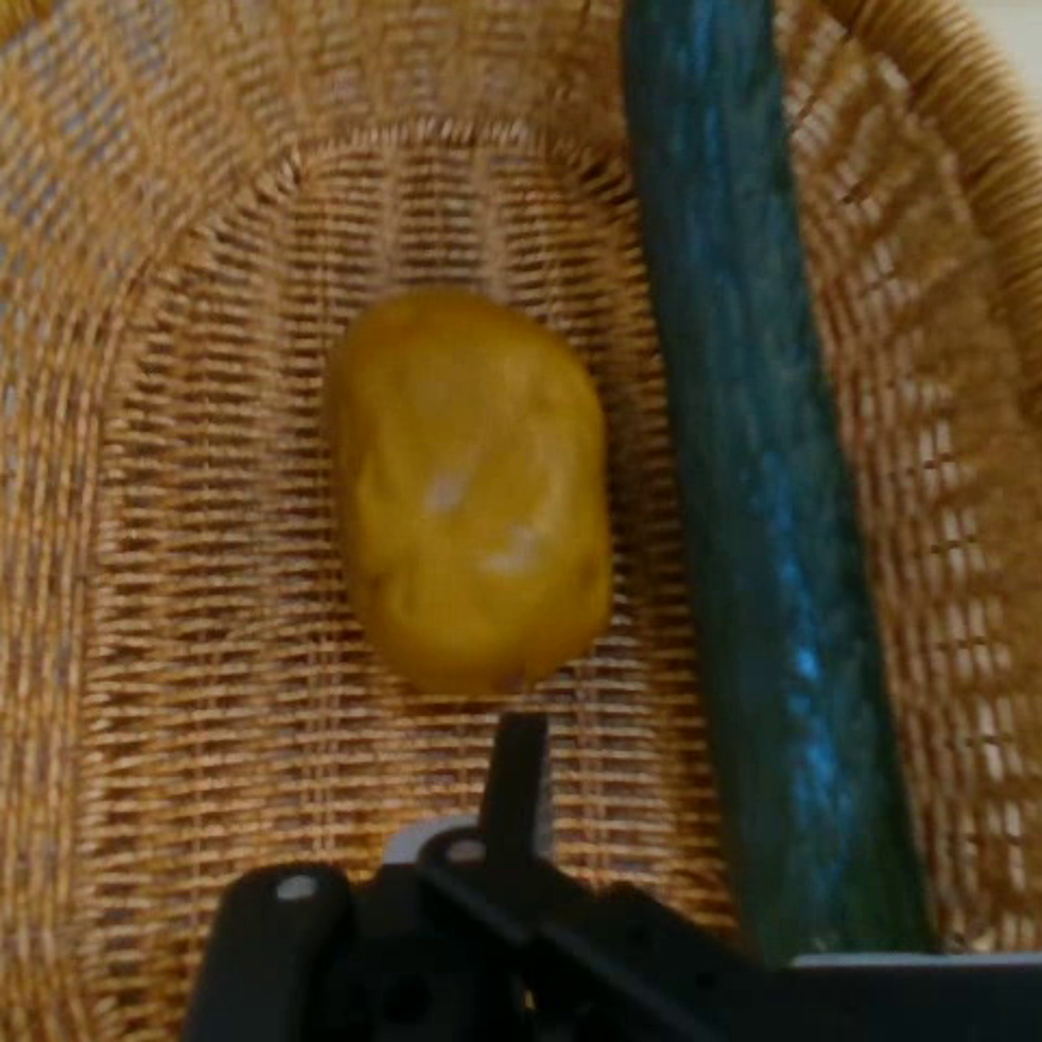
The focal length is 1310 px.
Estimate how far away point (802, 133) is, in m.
0.33
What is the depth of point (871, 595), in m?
0.27
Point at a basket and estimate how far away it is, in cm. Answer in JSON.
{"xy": [111, 652], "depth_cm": 30.5}
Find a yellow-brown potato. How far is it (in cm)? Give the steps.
Location: (472, 489)
Edge pixels: (460, 289), (480, 697)
Span in the image = √((480 - 460)² + (697 - 289)²) = 408 px
True span ≈ 9.0 cm
Depth = focal length · true span / span in the image = 1310 · 9.0 / 408 = 28.9 cm
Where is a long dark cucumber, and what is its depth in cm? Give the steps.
Location: (763, 498)
Edge pixels: (679, 492), (846, 463)
Span in the image = √((846 - 679)² + (492 - 463)²) = 169 px
True span ≈ 3.5 cm
Depth = focal length · true span / span in the image = 1310 · 3.5 / 169 = 27.1 cm
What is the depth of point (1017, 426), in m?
0.28
